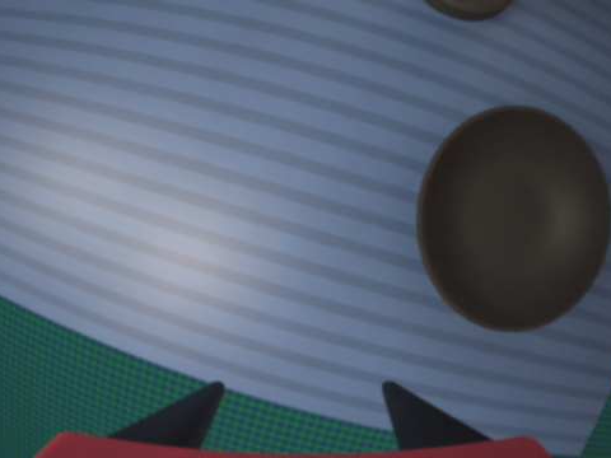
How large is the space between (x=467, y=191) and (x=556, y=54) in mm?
138

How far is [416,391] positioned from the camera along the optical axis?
28.4cm

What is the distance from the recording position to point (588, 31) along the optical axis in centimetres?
26.4

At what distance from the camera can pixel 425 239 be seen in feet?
0.818

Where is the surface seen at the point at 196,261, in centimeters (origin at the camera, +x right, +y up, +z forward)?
(-7.4, -2.2, 28.2)

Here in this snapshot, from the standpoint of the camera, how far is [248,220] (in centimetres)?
27.9

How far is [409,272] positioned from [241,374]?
0.137 m

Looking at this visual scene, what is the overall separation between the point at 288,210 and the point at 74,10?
0.237 meters

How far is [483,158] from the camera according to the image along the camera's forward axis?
0.266 metres

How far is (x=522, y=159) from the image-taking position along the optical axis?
26.5cm

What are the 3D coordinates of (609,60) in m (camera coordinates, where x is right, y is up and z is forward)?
(0.247, 0.139, 0.265)

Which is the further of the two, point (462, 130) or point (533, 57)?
point (533, 57)

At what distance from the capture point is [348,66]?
0.890 feet

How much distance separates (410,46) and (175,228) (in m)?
0.205

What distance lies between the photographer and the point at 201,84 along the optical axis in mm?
274

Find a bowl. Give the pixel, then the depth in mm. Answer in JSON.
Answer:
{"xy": [513, 219], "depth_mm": 271}

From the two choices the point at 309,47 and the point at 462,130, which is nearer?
the point at 462,130
